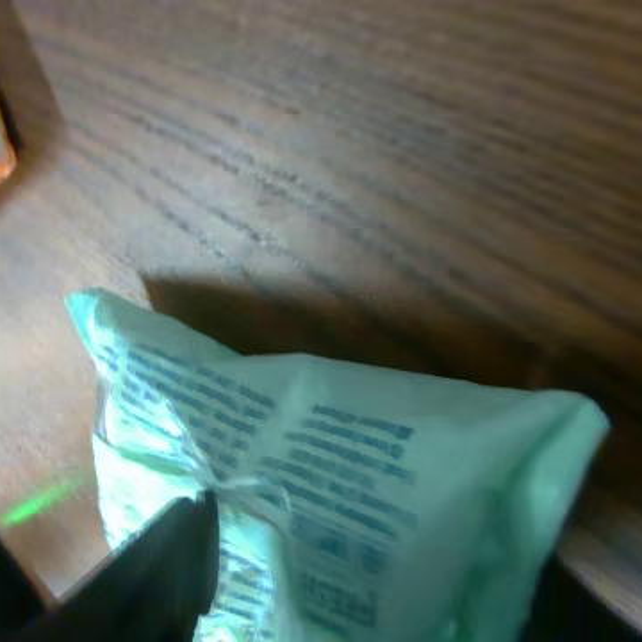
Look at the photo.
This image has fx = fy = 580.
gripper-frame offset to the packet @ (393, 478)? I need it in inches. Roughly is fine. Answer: right 0 / up 1 / back 1
